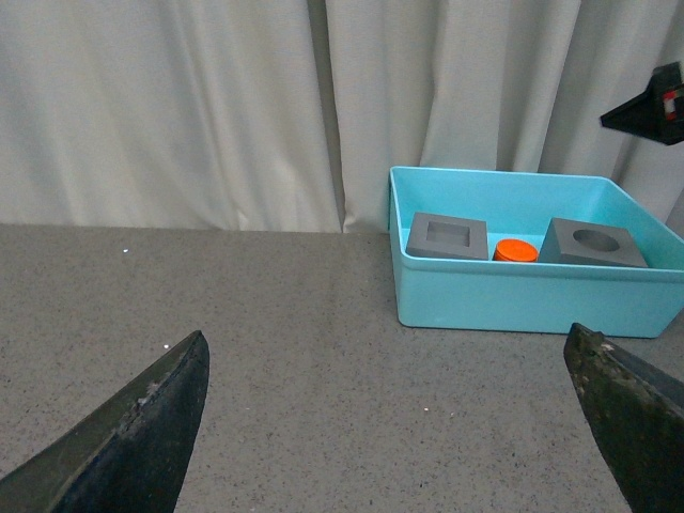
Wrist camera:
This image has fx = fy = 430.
[request] Which way must you shift to be aligned with the box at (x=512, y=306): left or right?
[reply] right
[request] Estimate the distance from the camera to the box. Use millimeters. Leave out the unit.
[reply] 459
